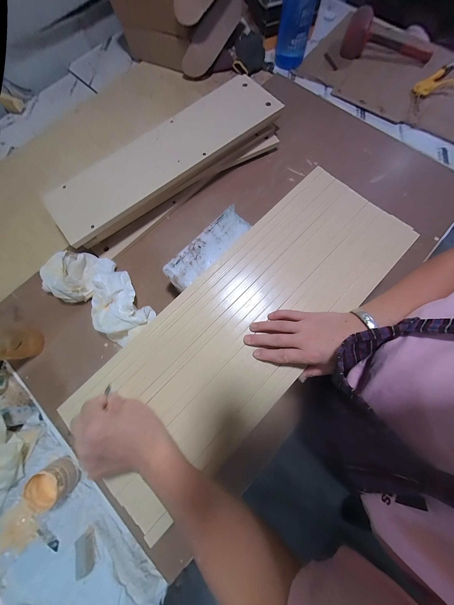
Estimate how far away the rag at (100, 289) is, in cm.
47.6
